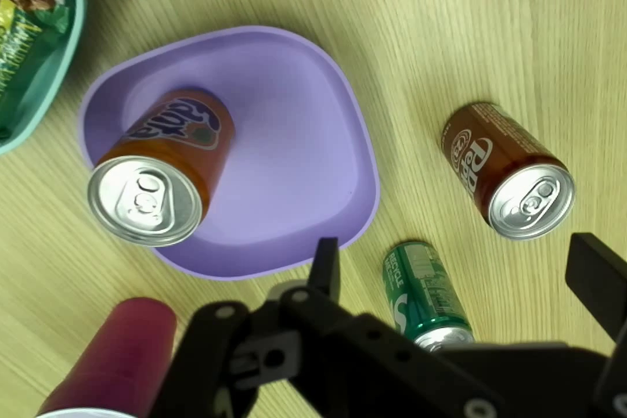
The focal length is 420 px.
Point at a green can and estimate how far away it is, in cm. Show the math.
Location: (422, 284)
Edges: (391, 313), (452, 285)
Span in the image = sqrt((452 - 391)^2 + (313 - 285)^2) = 67 px
Actual span ≈ 5.4 cm
Depth = focal length * actual span / span in the image = 420 * 5.4 / 67 = 33.9 cm
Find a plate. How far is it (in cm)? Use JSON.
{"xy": [289, 140], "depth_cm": 31.9}
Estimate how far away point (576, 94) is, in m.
0.333
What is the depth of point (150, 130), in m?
0.219
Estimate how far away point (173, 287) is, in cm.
38.3
